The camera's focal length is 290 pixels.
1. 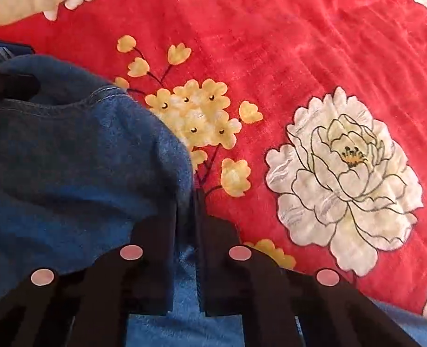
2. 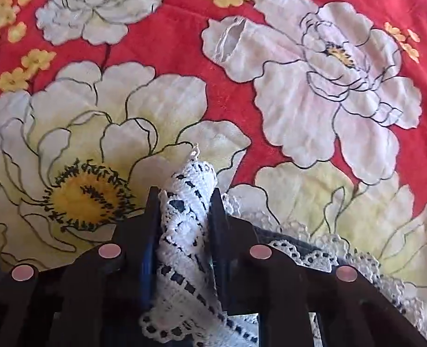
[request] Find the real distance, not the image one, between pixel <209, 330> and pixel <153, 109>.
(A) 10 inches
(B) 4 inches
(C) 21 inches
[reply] B
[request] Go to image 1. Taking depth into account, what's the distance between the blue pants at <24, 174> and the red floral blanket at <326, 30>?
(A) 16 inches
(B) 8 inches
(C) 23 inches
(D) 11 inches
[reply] D
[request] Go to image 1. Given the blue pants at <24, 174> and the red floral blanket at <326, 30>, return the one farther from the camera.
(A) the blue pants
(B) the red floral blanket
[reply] B
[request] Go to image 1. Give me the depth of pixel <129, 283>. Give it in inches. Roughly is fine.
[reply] 3 inches.
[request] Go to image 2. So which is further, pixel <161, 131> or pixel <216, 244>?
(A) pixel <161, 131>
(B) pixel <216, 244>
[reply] A
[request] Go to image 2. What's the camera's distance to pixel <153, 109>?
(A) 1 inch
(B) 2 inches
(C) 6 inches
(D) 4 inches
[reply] C
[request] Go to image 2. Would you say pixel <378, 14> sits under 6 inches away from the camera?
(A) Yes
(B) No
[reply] B
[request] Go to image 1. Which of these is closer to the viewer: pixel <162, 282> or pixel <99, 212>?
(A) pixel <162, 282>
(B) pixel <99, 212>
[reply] A
